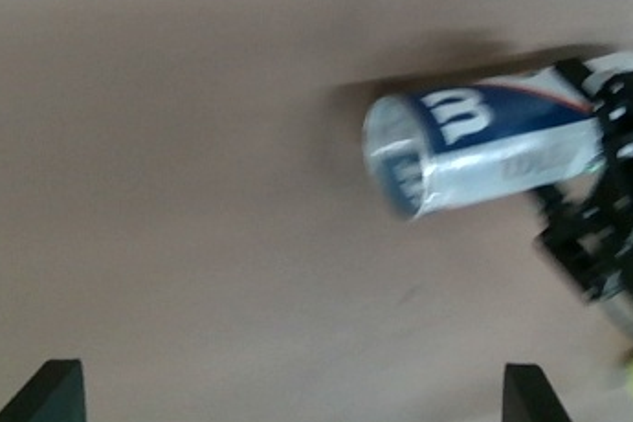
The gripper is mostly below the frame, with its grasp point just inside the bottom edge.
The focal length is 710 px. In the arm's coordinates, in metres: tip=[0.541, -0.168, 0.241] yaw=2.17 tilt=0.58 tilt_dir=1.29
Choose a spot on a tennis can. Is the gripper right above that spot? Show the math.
Tennis can: pixel (479, 147)
Spot straight below the gripper: (125, 35)
Error right in the image ~ 0.164 m
Error up in the image ~ -0.065 m
Image right, in the arm's axes = (cos(yaw), sin(yaw)) = (cos(2.17), sin(2.17)) = (-0.564, 0.826)
Image up, in the arm's axes = (-sin(yaw), cos(yaw)) = (-0.826, -0.564)
Move = error right * image right + error up * image up = 0.164 * (-0.564, 0.826) + (-0.065) * (-0.826, -0.564) = (-0.039, 0.172) m
Goal = tip + move = (0.541, -0.168) + (-0.039, 0.172) = (0.502, 0.004) m
Distance to move = sqrt((-0.039)**2 + 0.172**2) = 0.176 m
Lined up (within 0.02 m)? 0.176 >= 0.02, so no
